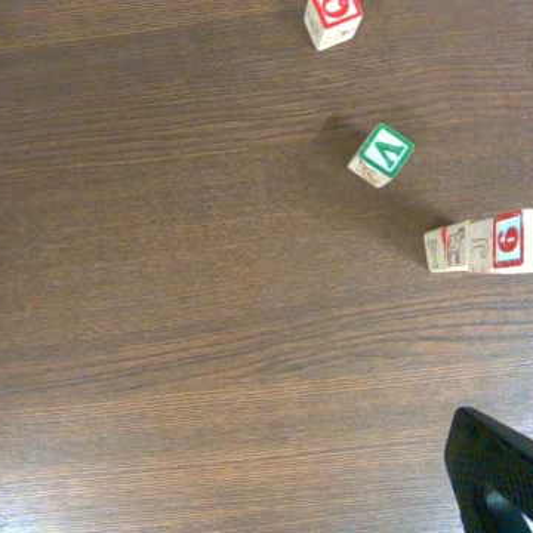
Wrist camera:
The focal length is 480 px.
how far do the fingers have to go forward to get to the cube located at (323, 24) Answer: 311 millimeters
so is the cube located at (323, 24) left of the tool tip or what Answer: no
